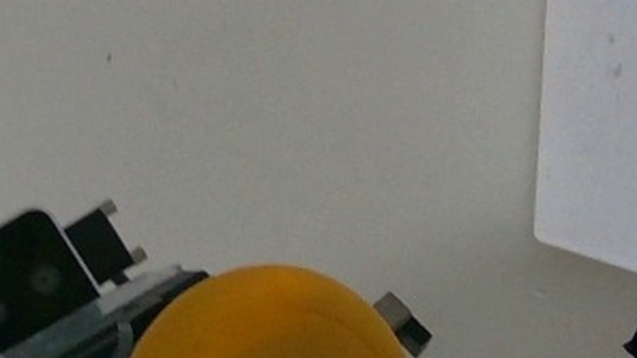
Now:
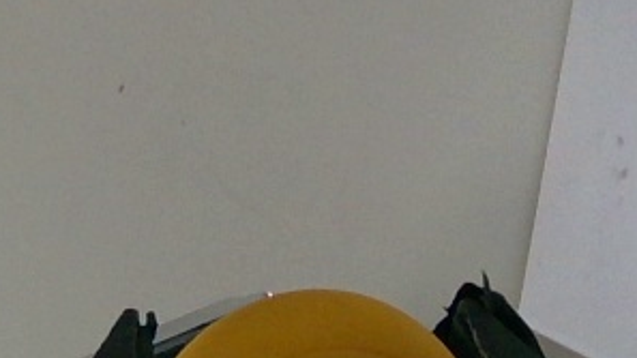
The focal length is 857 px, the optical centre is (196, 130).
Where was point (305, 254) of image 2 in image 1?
[313, 197]
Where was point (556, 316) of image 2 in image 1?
[569, 224]
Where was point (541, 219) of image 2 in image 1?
[545, 132]
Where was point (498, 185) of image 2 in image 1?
[499, 104]
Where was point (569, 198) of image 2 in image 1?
[569, 105]
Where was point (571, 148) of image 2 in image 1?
[566, 56]
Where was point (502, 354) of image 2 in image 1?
on the gripper
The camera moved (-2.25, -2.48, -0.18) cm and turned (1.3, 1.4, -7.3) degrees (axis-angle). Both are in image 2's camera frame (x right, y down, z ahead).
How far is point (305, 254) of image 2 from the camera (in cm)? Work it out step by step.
Same point in image 1: (313, 197)
Lens distortion: small
Corrected for the turn = (313, 197) rotated by (-1.3, -1.4, 7.3) degrees = (281, 229)
Disparity in y = 229 − 254 = -25 px
Pixels from centre = 229 − 130 = 99 px
Depth = (focal length × move down − pixels from centre × move ahead) ÷ disparity = (857 × (-2.48) − 99 × (-0.18)) ÷ (-25) = (-2125.36 − (-17.82)) ÷ (-25) = -2107.54 ÷ (-25) = 84.3 cm
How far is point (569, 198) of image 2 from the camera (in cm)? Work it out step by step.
Same point in image 1: (569, 105)
Lens distortion: small
Corrected for the turn = (569, 105) rotated by (-1.3, -1.4, 7.3) degrees = (543, 170)
Disparity in y = 170 − 198 = -28 px
Pixels from centre = 170 − 130 = 40 px
Depth = (focal length × move down − pixels from centre × move ahead) ÷ disparity = (857 × (-2.48) − 40 × (-0.18)) ÷ (-28) = (-2125.36 − (-7.2)) ÷ (-28) = -2118.16 ÷ (-28) = 75.6 cm
